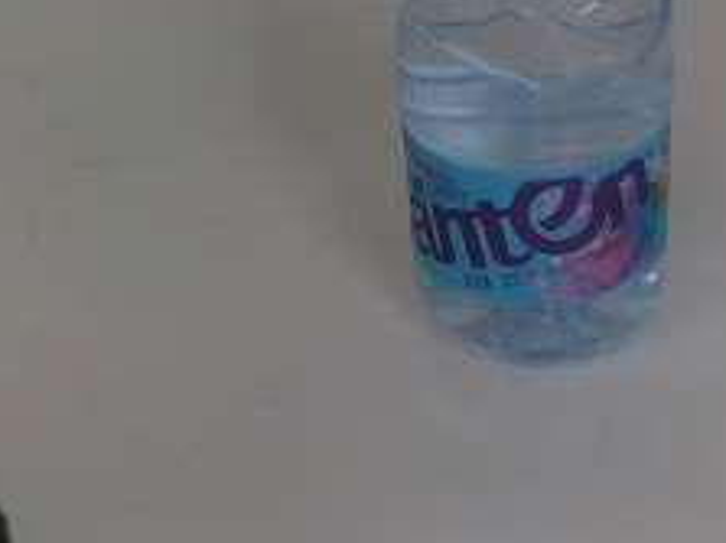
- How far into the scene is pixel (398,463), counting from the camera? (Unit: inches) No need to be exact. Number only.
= 14
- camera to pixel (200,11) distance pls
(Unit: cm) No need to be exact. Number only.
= 56
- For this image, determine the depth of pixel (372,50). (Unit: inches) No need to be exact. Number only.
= 20
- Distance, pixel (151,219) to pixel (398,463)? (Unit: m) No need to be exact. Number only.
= 0.13
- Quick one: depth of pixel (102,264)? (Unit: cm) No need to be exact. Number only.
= 42
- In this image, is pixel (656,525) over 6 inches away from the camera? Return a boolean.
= True
